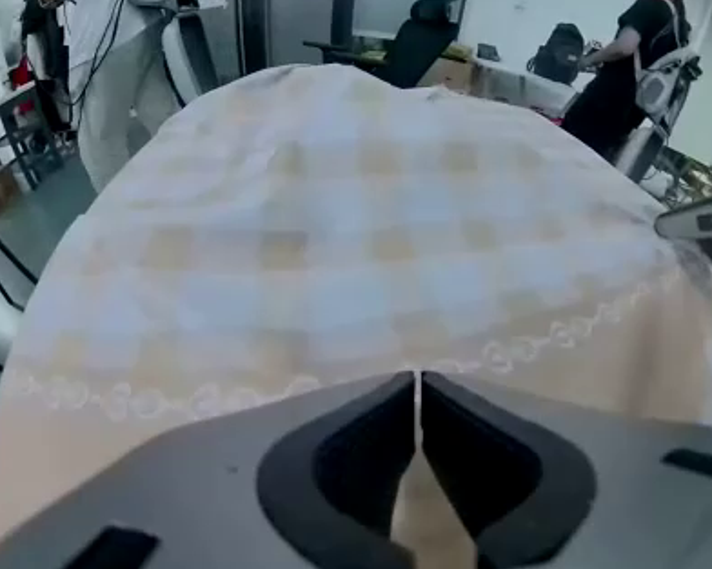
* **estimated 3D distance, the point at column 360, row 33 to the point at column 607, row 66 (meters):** 1.89
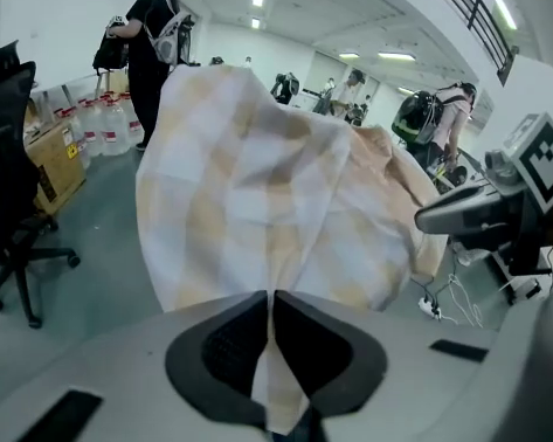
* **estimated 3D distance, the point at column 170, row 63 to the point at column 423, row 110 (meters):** 1.85
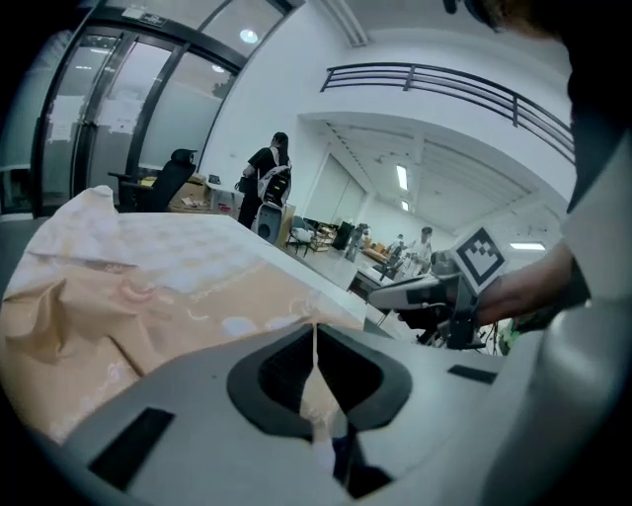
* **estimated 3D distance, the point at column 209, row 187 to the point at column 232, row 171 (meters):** 0.53
